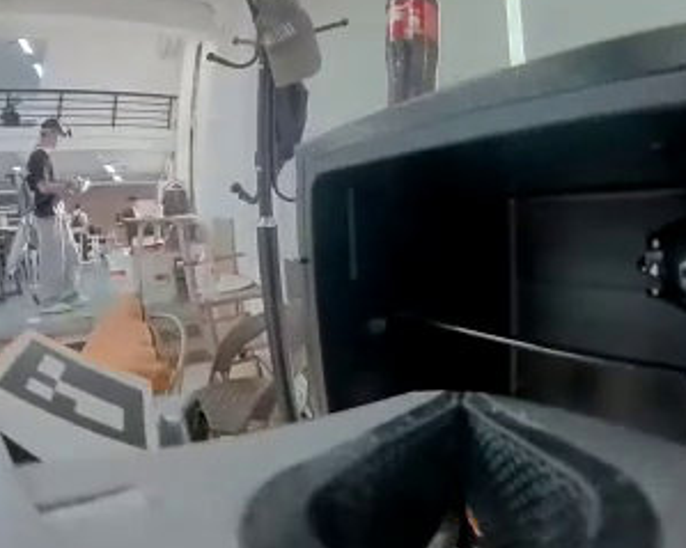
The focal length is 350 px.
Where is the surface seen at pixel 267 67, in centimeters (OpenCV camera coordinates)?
(-20.3, -47.1, 75.8)

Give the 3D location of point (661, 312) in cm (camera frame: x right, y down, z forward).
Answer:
(36.3, 6.2, 29.5)

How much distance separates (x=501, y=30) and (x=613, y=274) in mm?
690

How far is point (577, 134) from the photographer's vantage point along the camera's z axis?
12.6 centimetres

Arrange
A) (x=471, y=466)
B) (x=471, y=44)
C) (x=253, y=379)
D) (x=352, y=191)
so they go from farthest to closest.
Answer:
(x=253, y=379), (x=471, y=44), (x=352, y=191), (x=471, y=466)

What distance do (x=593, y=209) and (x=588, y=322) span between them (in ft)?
0.51

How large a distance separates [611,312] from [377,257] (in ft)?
1.01

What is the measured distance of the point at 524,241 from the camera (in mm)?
450

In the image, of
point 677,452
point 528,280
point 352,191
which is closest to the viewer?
point 677,452

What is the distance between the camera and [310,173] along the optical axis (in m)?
0.32

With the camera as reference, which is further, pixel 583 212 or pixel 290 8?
pixel 290 8

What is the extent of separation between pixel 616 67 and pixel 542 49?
0.72 metres

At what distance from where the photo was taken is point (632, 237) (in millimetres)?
314

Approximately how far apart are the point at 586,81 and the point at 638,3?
671 mm

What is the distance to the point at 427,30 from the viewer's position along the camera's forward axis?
0.989 ft

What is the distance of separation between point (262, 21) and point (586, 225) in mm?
747

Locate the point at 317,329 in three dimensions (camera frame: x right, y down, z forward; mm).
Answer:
(-24, 52, 340)

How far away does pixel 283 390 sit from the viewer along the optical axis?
36.24 inches

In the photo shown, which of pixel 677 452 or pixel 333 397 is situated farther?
pixel 333 397

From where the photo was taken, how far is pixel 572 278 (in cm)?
39.4

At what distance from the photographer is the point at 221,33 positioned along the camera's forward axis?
2748 mm

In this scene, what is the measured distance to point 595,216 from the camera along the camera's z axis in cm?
35.0

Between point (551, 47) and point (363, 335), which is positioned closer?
point (363, 335)
